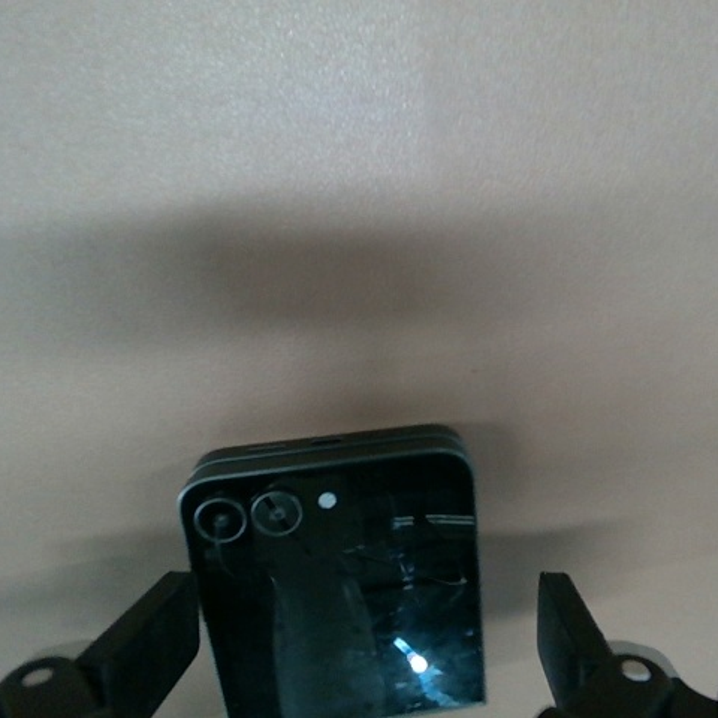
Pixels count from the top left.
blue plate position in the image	not in view
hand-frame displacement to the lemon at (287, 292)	no lemon in this image
phone pixel	(341, 575)
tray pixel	no tray in view
